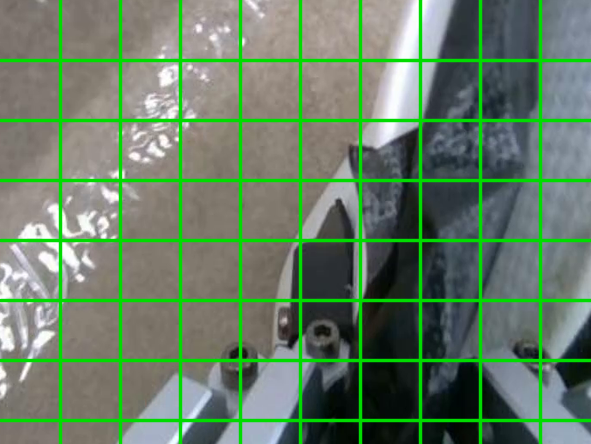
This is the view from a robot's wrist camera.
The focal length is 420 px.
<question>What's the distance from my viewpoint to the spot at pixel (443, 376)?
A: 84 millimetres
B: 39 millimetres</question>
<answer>A: 84 millimetres</answer>
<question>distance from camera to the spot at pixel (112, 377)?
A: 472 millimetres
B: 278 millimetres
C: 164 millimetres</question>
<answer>B: 278 millimetres</answer>
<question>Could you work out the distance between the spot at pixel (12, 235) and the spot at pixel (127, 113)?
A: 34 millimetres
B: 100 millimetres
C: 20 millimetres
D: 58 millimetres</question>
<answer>B: 100 millimetres</answer>
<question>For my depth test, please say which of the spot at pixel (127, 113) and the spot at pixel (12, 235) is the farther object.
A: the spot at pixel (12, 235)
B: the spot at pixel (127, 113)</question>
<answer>B: the spot at pixel (127, 113)</answer>
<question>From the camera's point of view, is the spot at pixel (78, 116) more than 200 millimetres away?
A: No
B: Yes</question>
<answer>B: Yes</answer>
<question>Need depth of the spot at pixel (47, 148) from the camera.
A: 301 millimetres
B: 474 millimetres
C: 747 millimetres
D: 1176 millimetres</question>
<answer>A: 301 millimetres</answer>
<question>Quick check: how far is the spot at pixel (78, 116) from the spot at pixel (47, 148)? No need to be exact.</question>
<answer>27 millimetres.</answer>
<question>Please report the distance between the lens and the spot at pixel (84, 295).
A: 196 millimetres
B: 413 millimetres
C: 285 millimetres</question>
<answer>C: 285 millimetres</answer>
